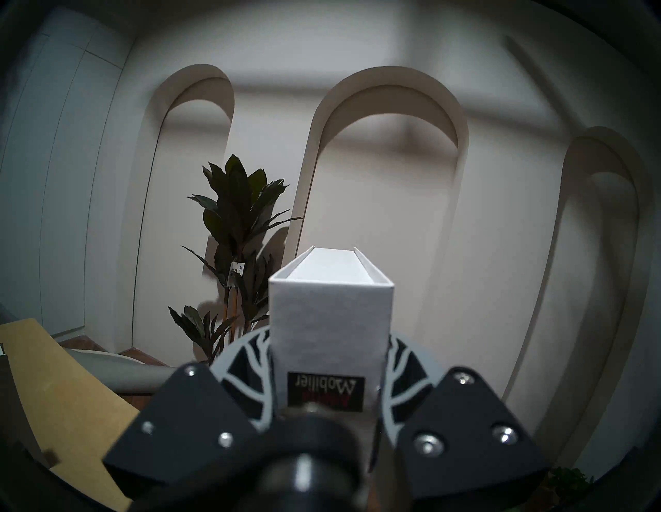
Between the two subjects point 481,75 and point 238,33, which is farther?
point 238,33

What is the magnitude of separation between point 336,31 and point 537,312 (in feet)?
6.335

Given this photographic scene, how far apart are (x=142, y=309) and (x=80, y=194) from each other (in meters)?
1.018

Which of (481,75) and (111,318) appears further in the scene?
(111,318)

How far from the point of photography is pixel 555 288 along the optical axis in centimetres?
122.1

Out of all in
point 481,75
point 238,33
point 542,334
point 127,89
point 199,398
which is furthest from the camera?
point 127,89

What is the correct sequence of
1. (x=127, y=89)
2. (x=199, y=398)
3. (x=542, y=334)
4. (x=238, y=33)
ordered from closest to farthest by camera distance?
(x=199, y=398), (x=542, y=334), (x=238, y=33), (x=127, y=89)

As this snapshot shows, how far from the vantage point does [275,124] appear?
4.341ft

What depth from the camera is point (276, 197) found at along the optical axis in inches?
45.57

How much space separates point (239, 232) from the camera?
1.179 metres

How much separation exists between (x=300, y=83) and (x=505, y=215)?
125.1cm

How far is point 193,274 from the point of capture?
169.2 centimetres

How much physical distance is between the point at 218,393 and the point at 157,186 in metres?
2.167

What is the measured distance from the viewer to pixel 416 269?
1388 mm

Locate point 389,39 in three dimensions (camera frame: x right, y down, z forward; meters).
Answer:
(0.330, -1.163, 1.166)

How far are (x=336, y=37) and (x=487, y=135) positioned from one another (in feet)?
3.150

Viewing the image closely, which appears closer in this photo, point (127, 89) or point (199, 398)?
point (199, 398)

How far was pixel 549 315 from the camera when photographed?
1.234m

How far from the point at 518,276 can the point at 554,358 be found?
0.658m

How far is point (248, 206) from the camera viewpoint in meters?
1.117

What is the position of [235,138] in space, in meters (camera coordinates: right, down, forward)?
(-0.523, -0.678, 1.379)

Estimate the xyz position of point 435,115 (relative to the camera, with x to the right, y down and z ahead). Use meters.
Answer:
(0.609, -0.797, 1.319)

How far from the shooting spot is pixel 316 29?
4.088 feet
